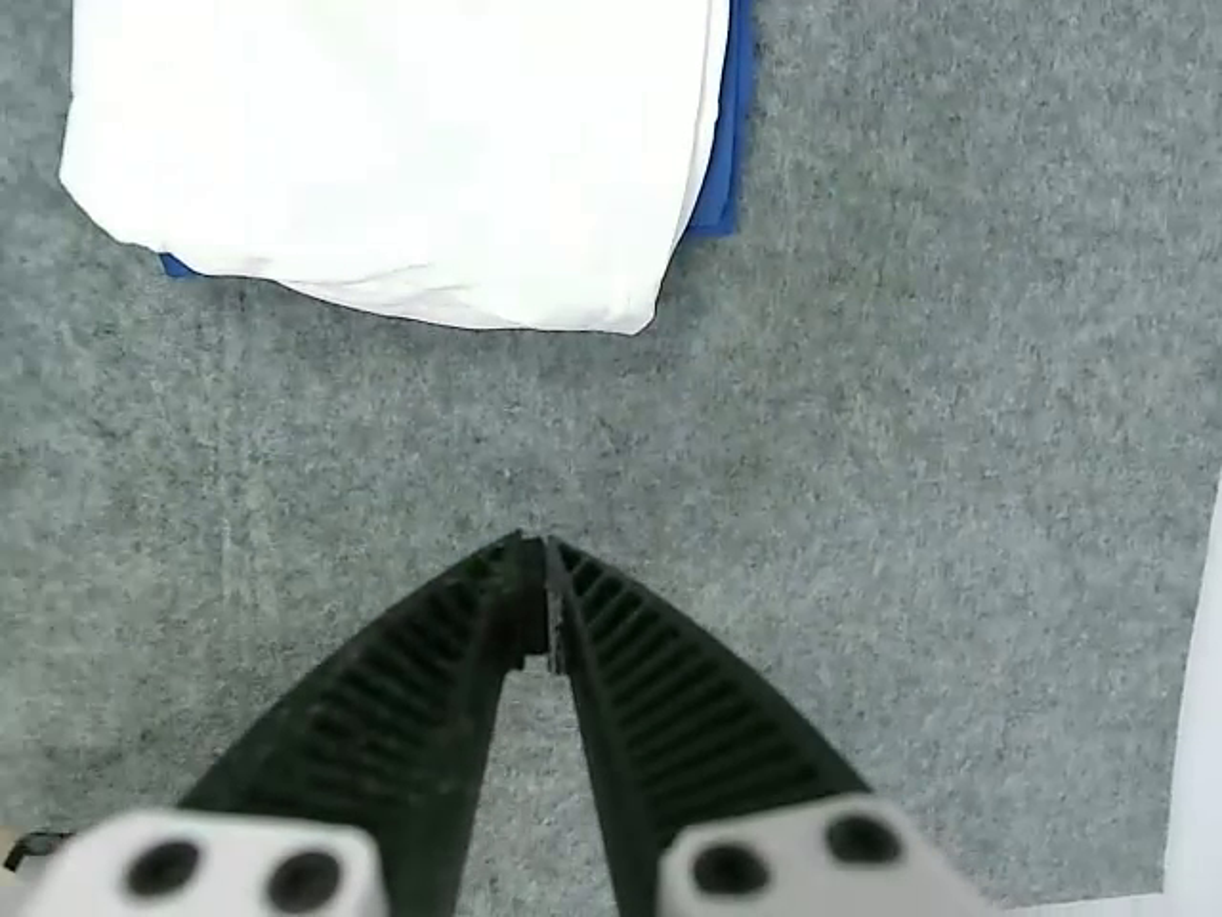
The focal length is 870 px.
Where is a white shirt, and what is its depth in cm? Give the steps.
Position in the image: (401, 153)
Endpoints: (60, 168), (737, 168)
Size in pixels = 737 - 60 = 677 px
Physical size ≈ 18.3 cm
Depth = focal length · physical size / size in pixels = 870 · 18.3 / 677 = 23.5 cm
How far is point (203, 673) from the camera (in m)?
0.265
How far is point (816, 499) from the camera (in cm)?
32.2
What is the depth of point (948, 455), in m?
0.335
